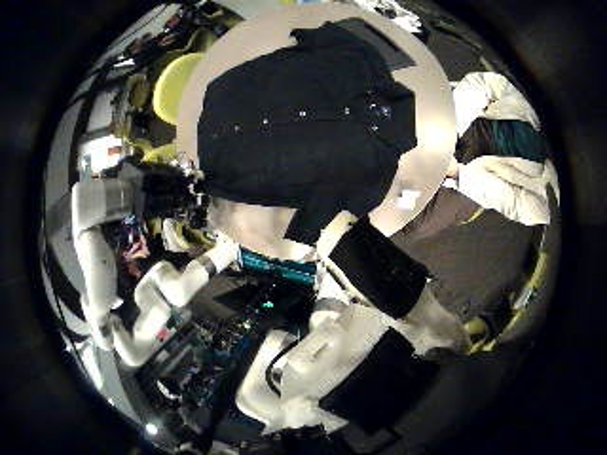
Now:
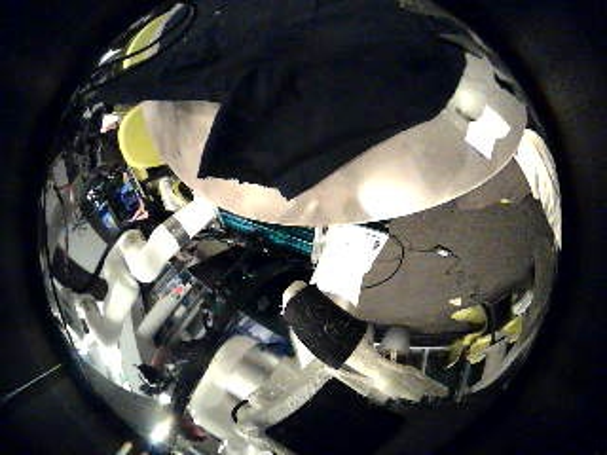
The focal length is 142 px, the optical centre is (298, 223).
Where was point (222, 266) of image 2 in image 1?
[241, 297]
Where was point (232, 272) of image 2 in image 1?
[255, 300]
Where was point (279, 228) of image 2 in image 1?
[291, 266]
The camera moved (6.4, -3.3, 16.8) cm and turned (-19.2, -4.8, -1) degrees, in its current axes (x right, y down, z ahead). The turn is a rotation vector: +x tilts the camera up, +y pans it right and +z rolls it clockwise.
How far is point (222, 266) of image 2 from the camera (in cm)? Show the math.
Same point in image 1: (241, 297)
Lens distortion: too large to triangulate
Estimated depth ≈ 40.9 cm
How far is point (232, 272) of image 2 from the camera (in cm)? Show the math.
Same point in image 1: (255, 300)
Lens distortion: too large to triangulate
Estimated depth ≈ 32.1 cm
